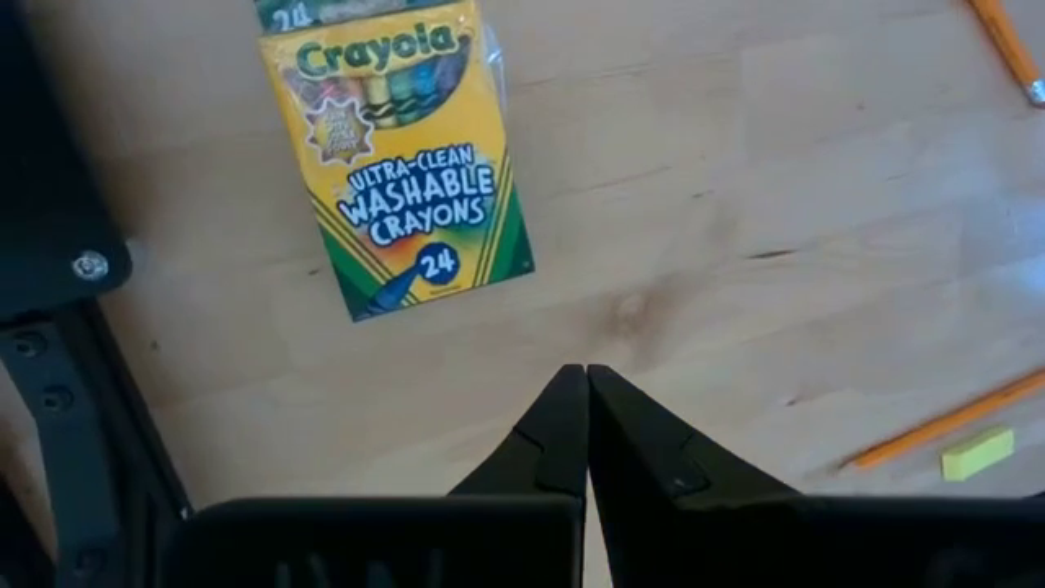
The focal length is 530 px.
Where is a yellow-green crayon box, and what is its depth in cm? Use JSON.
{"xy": [382, 79], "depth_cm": 16.9}
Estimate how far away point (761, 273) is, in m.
0.264
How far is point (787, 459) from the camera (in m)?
0.305
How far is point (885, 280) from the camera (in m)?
0.286
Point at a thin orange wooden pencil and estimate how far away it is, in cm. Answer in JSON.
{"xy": [1018, 391], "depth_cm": 33.5}
